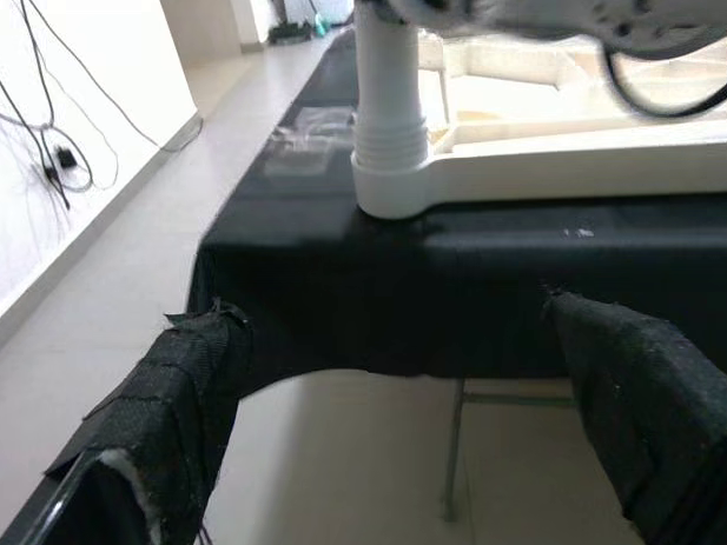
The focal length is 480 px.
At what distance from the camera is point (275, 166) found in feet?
1.409

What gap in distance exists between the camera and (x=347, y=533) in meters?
0.858

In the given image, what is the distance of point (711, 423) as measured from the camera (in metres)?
0.060

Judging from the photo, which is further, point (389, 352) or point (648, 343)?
point (389, 352)

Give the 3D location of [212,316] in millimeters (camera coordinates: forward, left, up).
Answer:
(94, 30, -9)

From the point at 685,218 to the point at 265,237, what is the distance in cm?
27.0

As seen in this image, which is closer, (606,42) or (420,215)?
(606,42)

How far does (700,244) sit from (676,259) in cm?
1.9

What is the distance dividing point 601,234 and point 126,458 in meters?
0.291

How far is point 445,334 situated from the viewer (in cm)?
31.1

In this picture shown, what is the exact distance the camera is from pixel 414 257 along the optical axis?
303 mm

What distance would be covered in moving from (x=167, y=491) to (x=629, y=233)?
294 mm

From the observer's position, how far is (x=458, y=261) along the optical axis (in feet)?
0.971

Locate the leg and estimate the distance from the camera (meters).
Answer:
(390, 110), 0.285 meters

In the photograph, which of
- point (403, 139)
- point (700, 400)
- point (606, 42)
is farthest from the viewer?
point (403, 139)

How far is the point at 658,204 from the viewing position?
307mm

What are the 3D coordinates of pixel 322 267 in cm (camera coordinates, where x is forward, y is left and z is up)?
(31.3, 2.7, 0.3)

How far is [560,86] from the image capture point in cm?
48.4
